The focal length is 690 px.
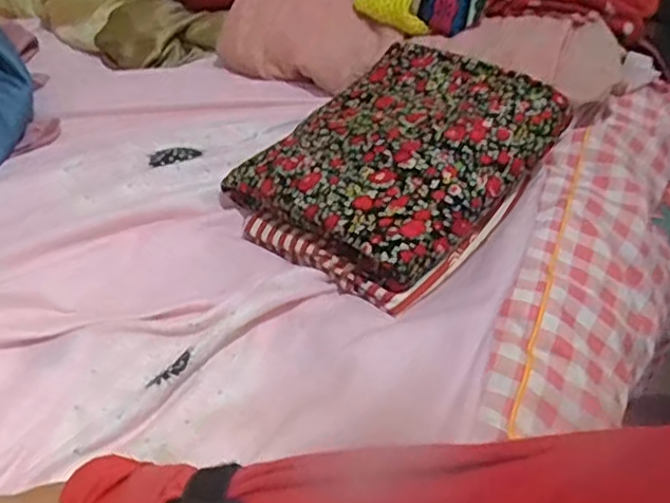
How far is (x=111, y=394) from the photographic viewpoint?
1.552ft

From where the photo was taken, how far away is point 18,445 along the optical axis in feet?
1.456

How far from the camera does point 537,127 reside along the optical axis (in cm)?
59.7

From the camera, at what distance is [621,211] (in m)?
0.616

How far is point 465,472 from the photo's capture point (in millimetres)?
266

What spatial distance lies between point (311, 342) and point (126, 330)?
145 millimetres

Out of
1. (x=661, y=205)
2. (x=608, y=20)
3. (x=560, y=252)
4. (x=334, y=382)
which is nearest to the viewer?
(x=334, y=382)

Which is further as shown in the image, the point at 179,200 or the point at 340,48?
the point at 340,48

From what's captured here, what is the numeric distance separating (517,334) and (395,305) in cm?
8.9

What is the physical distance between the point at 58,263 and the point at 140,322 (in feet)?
0.324

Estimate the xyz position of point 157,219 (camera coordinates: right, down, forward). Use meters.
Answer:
(-0.154, -0.028, 0.600)

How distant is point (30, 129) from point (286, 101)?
276 millimetres

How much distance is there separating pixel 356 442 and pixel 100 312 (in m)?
0.233

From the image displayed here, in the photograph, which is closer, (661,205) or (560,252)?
(560,252)

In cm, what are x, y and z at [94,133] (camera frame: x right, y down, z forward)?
(-24.9, -12.2, 71.4)

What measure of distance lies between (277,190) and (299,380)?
16.8 cm

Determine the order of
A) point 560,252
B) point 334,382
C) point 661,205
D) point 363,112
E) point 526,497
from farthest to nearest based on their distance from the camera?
point 661,205 → point 363,112 → point 560,252 → point 334,382 → point 526,497

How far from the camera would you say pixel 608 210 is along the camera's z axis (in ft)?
1.992

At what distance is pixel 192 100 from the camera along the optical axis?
786mm

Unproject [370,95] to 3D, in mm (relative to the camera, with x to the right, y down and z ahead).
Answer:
(33, -145, 644)

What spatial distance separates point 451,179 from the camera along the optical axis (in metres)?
0.536

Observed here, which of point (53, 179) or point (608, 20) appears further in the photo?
point (608, 20)

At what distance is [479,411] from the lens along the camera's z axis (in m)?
0.433
